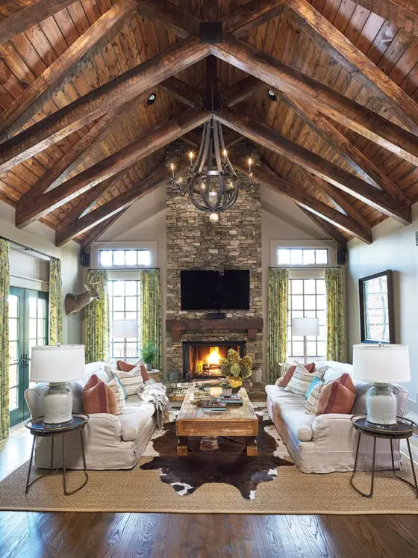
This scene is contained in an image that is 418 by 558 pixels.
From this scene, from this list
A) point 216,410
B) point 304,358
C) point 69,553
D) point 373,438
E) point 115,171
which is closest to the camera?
point 69,553

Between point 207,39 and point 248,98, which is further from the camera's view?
point 248,98

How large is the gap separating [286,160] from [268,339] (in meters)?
3.59

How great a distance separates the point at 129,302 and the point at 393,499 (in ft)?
21.8

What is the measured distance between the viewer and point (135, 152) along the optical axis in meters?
6.10

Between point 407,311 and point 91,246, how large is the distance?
6.27 m

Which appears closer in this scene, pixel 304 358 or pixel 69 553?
pixel 69 553

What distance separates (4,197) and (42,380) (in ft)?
10.1

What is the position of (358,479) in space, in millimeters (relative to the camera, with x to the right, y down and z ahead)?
(1416, 1893, 4102)

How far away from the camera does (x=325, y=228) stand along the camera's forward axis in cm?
902

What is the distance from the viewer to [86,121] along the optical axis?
15.1ft

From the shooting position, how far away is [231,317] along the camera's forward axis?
8797 mm

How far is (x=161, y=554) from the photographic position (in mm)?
2893

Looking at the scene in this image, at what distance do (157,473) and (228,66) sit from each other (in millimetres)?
5709

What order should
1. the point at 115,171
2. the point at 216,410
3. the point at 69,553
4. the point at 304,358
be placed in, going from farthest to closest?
the point at 304,358 → the point at 115,171 → the point at 216,410 → the point at 69,553

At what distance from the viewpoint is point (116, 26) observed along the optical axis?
433 centimetres

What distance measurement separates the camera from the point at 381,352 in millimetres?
3768

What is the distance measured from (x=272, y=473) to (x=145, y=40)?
5236 mm

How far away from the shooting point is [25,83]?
4.50 metres

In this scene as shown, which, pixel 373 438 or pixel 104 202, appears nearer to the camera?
pixel 373 438

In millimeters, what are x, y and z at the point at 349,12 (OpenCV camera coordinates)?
(1325, -2510, 4082)

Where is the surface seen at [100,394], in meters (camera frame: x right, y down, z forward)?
(-1.14, 1.21, 4.55)

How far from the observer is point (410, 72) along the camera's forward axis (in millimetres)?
4211
